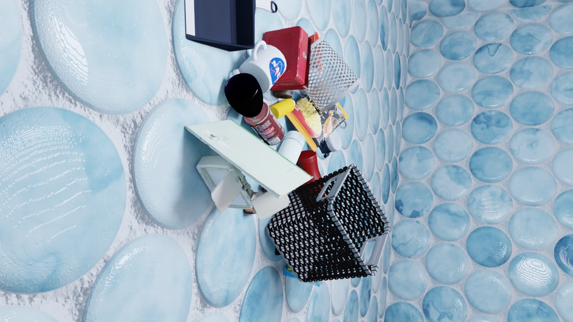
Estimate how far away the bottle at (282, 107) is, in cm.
122.9
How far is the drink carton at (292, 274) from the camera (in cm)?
130.2
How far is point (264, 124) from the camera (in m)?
1.067
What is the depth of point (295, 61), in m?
1.101
